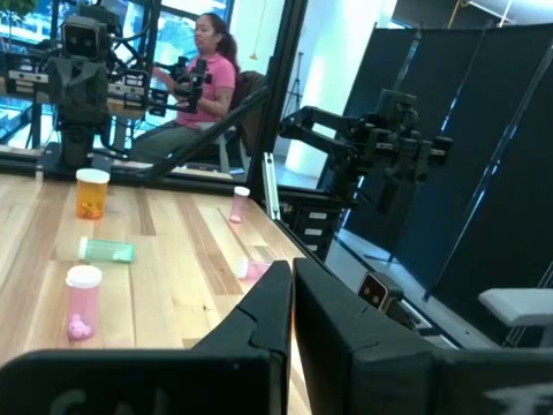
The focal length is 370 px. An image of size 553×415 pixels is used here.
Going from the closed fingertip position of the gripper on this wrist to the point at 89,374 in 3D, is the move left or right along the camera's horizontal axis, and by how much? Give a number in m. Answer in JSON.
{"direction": "left", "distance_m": 0.022}

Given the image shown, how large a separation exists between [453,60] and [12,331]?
9.751 ft

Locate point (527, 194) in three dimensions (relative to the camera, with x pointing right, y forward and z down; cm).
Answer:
(138.2, 213.0, -7.3)

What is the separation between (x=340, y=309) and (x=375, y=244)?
3184 millimetres

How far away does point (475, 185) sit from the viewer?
2.41 m

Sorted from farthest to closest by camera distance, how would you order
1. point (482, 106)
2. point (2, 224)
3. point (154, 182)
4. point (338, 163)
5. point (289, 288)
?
point (482, 106)
point (338, 163)
point (154, 182)
point (2, 224)
point (289, 288)

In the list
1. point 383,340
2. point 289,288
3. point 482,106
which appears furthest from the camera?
point 482,106

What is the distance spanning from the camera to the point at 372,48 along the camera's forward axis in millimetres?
3342

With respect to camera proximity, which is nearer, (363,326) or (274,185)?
(363,326)

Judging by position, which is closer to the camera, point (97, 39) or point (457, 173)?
point (97, 39)

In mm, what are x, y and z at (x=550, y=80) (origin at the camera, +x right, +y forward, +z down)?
(1475, 2092, -688)

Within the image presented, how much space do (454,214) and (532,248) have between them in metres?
0.53

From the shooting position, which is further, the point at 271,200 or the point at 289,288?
the point at 271,200

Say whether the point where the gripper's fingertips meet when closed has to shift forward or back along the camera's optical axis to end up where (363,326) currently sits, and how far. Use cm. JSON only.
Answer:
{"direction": "back", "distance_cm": 4.3}

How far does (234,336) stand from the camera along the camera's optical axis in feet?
0.20

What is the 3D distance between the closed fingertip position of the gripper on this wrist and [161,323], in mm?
298

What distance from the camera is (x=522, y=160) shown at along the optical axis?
2173 mm

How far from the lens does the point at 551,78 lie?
6.848 feet

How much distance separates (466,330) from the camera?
230.8 centimetres

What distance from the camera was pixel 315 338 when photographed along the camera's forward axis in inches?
3.11

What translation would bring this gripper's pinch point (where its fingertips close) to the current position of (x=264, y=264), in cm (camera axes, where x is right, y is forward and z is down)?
(-2.2, 43.8, 6.4)

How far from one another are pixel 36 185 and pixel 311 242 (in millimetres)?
602

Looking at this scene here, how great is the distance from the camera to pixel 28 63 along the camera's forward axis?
0.55 metres

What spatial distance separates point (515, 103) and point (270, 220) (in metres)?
2.14

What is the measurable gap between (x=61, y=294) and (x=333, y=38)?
13.377 feet

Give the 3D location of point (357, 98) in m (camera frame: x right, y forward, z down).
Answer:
(0.735, 3.458, -0.993)

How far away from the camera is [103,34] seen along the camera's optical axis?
518 mm
